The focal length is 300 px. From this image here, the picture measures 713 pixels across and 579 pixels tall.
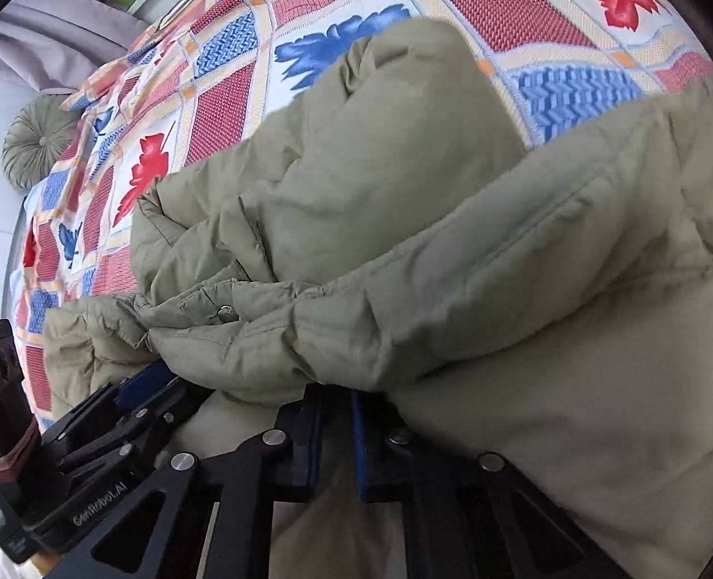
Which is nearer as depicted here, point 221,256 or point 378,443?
point 378,443

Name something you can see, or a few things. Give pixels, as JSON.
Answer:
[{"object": "round pleated cushion", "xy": [39, 143]}]

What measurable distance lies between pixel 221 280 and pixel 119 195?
13.63 inches

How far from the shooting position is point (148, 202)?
0.559ft

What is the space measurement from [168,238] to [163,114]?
29.0 centimetres

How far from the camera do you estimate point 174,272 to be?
0.143 metres

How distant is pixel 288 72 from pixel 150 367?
255mm

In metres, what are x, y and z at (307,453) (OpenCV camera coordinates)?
(-0.013, 0.044, 0.071)

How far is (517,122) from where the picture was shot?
11.8 centimetres

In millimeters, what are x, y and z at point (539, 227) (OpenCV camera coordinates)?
(47, -16, 66)

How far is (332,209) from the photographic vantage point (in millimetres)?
107

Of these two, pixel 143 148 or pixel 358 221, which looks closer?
pixel 358 221

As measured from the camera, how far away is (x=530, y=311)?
7.5cm

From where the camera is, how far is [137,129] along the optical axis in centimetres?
30.4

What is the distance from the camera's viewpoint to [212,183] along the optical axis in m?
0.154

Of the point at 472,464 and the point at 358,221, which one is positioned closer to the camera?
the point at 472,464

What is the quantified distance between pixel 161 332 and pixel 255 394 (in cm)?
7.6

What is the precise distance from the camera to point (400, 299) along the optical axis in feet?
0.278
